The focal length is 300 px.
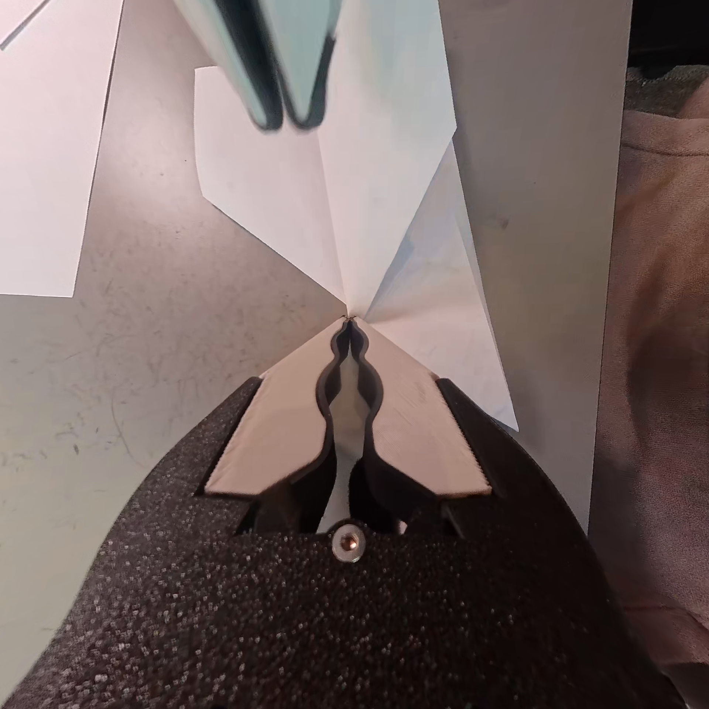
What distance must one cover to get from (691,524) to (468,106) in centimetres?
22.6

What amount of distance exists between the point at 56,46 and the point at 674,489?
0.45 meters

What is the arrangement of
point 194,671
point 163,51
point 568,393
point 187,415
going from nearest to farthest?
point 194,671
point 568,393
point 187,415
point 163,51

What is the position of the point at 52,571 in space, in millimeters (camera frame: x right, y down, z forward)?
(-165, 118, 162)

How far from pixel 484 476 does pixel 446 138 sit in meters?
0.17

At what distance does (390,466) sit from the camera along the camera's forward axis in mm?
69

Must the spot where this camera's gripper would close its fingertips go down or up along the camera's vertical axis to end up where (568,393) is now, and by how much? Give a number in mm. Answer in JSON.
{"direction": "down", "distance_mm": 32}

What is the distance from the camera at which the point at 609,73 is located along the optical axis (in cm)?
14.8

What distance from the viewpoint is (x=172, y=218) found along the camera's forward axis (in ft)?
0.58

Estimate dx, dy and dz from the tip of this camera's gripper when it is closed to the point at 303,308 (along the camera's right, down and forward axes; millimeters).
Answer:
(-27, -10, 6)

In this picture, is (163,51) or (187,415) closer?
(187,415)

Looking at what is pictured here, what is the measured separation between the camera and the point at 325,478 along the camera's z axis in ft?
0.24

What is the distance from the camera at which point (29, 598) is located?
6.39 inches

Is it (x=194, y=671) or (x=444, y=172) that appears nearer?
(x=194, y=671)

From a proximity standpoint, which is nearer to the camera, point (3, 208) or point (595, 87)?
point (595, 87)

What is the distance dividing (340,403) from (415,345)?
4.8 centimetres

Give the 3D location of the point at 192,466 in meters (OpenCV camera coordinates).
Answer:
(-0.038, 0.026, 0.069)

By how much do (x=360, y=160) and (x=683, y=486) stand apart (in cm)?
22.2

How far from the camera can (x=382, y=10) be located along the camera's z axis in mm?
169

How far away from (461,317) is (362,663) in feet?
0.44

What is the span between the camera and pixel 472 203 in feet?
0.50

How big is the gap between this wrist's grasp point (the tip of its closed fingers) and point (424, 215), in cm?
6.8

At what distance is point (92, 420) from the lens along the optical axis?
0.555 ft

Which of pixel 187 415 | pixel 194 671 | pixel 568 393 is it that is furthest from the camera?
pixel 187 415

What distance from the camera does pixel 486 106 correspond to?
0.16m

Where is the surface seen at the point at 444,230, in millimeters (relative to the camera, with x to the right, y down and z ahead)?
(46, -63, 152)

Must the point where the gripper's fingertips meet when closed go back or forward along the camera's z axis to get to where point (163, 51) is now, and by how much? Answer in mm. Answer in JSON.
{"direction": "forward", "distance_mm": 36}
